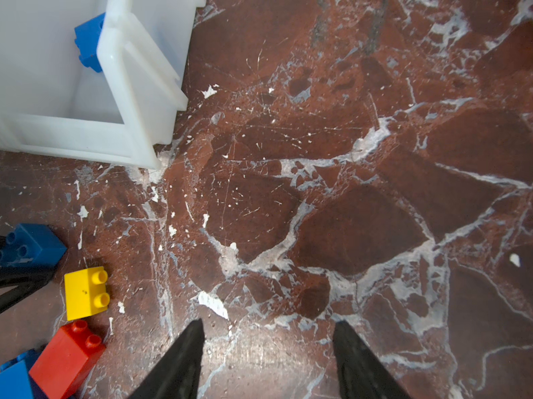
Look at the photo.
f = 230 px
Q: In the gripper's frame of reference, is the blue brick at column 13, row 386 up or down from the jaws' axis, and how much?
A: down 0.098m
Q: Estimate the distance from the fingertips to the marble at column 382, row 162.
A: 0.133m
Q: Gripper needs to go left or right to reach the yellow lego at column 87, row 296?
A: left
Q: Side offset from my fingertips to the blue brick at column 13, row 386?
A: left 0.185m
